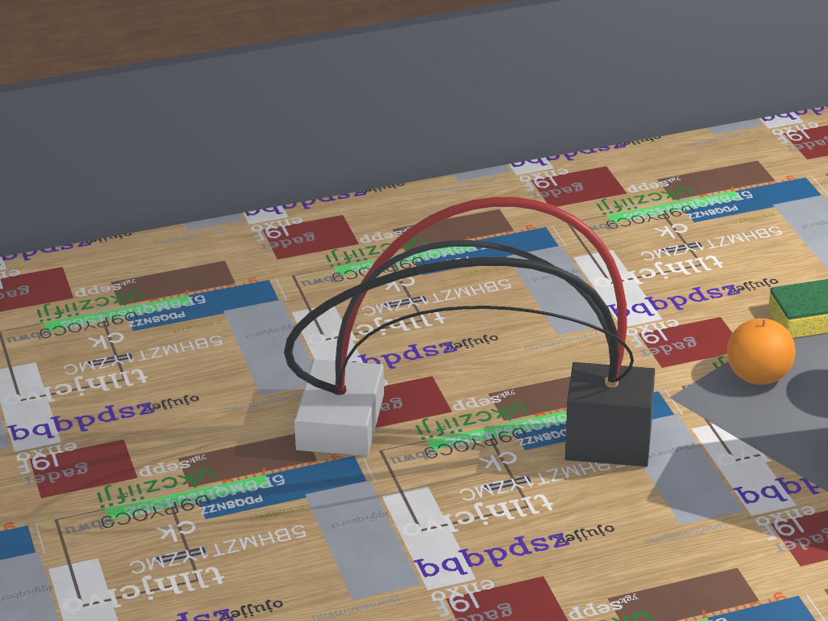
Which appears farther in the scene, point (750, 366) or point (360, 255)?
point (360, 255)

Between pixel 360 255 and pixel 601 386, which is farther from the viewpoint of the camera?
pixel 360 255

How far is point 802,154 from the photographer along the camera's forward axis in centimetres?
316.1

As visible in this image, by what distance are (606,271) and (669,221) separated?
15.0cm

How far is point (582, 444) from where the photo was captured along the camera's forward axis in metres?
2.597

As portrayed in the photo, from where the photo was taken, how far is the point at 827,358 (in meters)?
2.770

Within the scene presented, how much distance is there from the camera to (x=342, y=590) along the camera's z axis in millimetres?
2439

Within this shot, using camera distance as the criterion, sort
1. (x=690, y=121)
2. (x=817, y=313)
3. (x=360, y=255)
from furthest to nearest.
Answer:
(x=690, y=121), (x=360, y=255), (x=817, y=313)

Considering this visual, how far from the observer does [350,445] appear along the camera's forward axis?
2.618 m

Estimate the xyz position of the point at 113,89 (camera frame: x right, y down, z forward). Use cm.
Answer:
(-38.4, -28.2, 289.1)

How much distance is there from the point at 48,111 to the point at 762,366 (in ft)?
3.132

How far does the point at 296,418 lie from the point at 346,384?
85 mm

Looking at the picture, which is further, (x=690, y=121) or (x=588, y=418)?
(x=690, y=121)

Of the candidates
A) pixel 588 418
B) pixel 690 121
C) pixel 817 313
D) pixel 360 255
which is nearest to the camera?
pixel 588 418

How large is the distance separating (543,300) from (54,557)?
0.740 m

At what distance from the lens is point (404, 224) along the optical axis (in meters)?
3.028

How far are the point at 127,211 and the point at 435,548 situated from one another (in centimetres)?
75.7

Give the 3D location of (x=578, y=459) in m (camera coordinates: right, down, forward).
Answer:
(0.190, 0.172, 2.610)

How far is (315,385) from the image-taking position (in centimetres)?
261.7

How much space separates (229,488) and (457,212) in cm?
41.2

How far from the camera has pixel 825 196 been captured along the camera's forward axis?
3071 mm

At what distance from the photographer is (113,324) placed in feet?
9.342

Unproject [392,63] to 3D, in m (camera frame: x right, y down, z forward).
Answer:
(-0.028, -0.327, 3.000)
